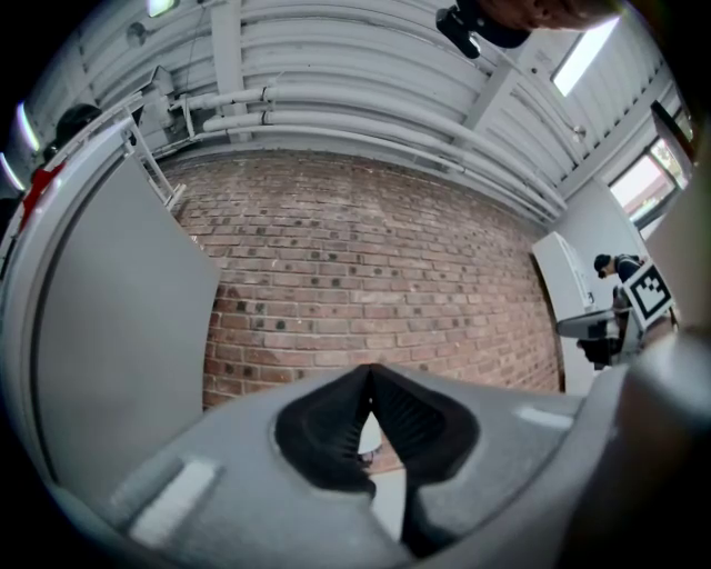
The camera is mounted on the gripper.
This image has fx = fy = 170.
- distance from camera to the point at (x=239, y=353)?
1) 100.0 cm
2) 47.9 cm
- 2) 47.9 cm
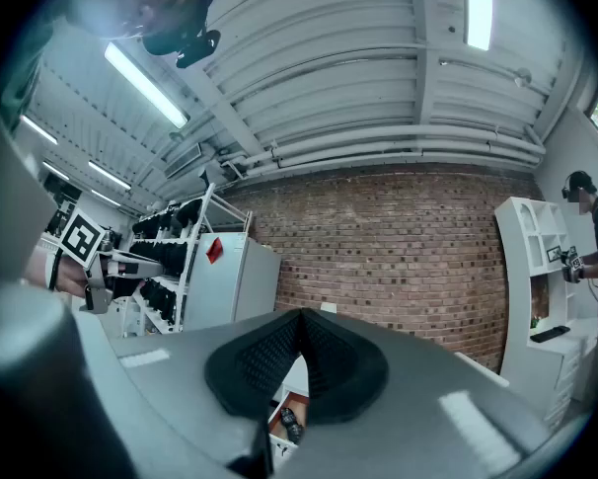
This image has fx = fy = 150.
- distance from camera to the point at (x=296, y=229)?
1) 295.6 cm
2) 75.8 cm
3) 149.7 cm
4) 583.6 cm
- 3) 149.7 cm
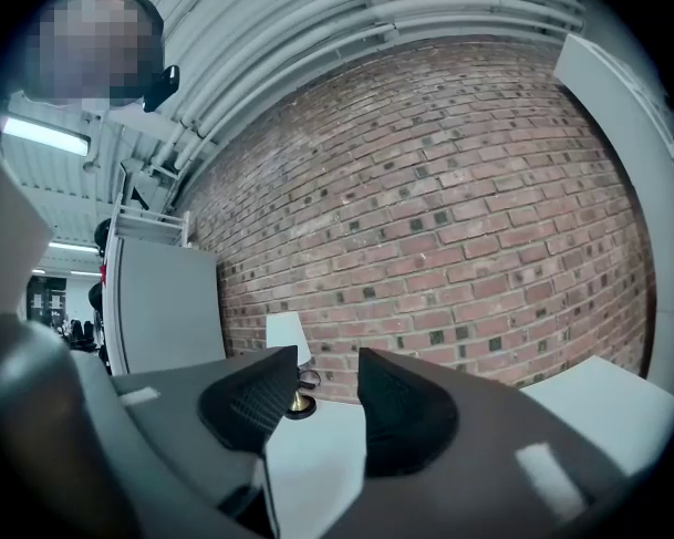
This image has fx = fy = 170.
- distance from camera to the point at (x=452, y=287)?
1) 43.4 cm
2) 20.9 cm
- 1) 43.4 cm
